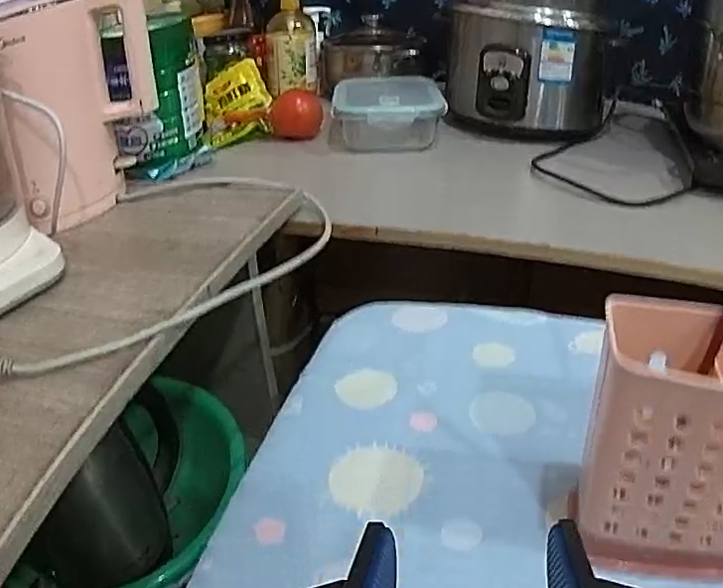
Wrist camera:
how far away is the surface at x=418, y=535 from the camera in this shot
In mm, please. Somewhere near 342 mm.
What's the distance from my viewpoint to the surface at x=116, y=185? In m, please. The camera is 0.643 m from the surface at x=116, y=185.
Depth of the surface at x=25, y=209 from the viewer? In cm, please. 57.1 cm.
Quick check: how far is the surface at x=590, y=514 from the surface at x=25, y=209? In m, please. Roughly 0.592 m in a straight line.
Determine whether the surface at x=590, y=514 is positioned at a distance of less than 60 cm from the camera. yes
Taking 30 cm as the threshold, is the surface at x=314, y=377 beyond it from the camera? yes
